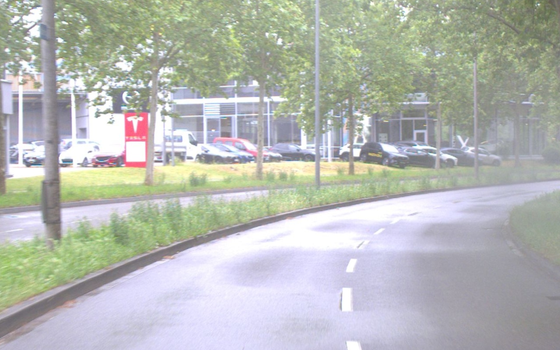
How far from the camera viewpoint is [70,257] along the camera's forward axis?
58.8 feet

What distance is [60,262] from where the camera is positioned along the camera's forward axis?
56.9 feet

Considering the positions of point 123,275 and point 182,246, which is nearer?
point 123,275

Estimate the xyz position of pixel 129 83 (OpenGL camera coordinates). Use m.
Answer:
(-6.57, 3.97, -65.92)

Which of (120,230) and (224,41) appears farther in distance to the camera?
(224,41)

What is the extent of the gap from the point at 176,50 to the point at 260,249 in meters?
35.4

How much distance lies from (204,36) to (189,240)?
38.7 meters

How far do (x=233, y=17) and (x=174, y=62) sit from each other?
328cm

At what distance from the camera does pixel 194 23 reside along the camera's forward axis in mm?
59613

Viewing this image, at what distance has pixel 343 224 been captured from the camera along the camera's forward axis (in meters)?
37.1

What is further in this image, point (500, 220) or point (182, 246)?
point (500, 220)

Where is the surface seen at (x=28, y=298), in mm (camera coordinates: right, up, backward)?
(-2431, -1184, -14581)

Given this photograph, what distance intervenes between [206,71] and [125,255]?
47.2 metres

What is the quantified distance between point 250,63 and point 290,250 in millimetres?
48885

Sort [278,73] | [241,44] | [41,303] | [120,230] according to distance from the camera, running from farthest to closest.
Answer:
[278,73], [241,44], [120,230], [41,303]

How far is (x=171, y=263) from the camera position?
2199 cm

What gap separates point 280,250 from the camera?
84.8 feet

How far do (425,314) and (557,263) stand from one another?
8.24 m

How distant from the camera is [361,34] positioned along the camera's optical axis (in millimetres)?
79610

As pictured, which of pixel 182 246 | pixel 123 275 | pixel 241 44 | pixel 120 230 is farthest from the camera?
pixel 241 44

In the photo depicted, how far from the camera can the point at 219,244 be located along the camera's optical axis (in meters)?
26.8

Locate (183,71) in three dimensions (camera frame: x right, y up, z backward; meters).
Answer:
(-4.39, 4.64, -68.68)

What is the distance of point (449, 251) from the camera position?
26.6 m
